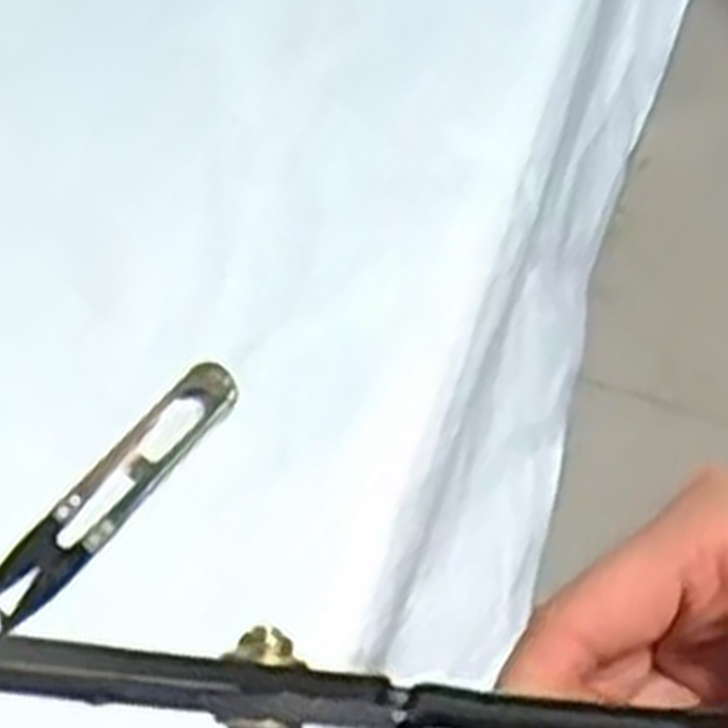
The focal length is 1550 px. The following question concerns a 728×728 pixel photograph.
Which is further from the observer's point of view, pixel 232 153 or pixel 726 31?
pixel 726 31

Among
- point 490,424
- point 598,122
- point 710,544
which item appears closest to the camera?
point 710,544

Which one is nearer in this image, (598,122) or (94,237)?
(94,237)

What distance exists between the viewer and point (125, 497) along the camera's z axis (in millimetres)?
486

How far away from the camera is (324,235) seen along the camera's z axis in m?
0.536

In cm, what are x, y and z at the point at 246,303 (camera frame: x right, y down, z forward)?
(-4.0, -2.1, 53.3)

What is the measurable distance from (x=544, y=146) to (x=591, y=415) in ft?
2.360

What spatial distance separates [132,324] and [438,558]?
0.427 ft

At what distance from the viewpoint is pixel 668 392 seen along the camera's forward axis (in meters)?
1.290

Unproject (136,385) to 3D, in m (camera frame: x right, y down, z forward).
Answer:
(-0.076, 0.007, 0.519)

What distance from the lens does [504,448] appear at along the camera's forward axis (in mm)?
527

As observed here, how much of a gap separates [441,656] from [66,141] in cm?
22.1

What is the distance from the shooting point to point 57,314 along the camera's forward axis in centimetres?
52.4

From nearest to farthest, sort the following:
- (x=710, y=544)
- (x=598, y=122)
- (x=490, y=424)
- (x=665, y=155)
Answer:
1. (x=710, y=544)
2. (x=490, y=424)
3. (x=598, y=122)
4. (x=665, y=155)

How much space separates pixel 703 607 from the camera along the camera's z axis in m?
0.318

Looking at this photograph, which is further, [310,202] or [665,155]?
[665,155]

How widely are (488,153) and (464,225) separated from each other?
1.09 inches

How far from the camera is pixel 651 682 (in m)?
0.340

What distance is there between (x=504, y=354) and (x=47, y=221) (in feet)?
0.540

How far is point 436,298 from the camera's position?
530mm

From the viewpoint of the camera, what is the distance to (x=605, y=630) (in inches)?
12.48

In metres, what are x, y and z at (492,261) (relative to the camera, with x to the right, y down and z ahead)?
(0.044, -0.036, 0.533)

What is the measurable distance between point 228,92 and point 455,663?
0.699ft
